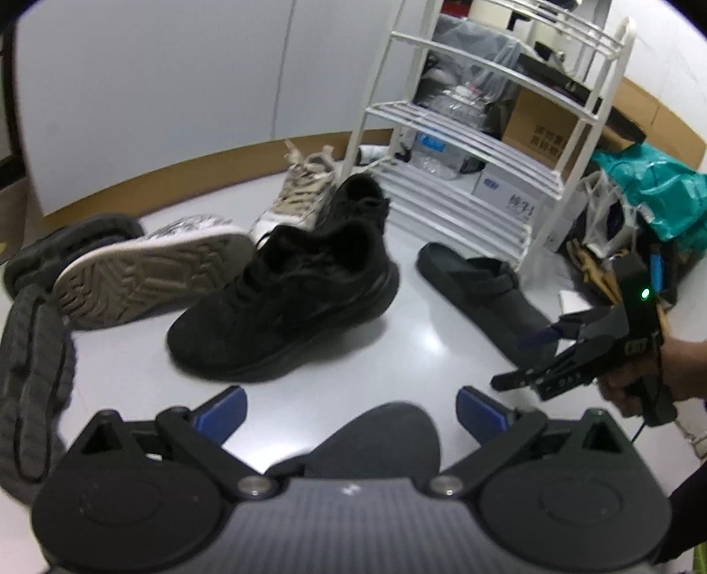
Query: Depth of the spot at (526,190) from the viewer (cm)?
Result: About 71.7 centimeters.
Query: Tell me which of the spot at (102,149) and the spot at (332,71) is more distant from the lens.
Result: The spot at (332,71), by depth.
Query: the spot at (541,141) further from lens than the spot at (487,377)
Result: yes
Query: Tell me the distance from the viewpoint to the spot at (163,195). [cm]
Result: Roughly 51.9 centimeters from the viewpoint.
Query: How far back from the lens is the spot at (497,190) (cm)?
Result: It's 76.8 centimeters away.
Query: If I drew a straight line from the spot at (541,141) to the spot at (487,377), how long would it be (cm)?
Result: 78.2 centimeters
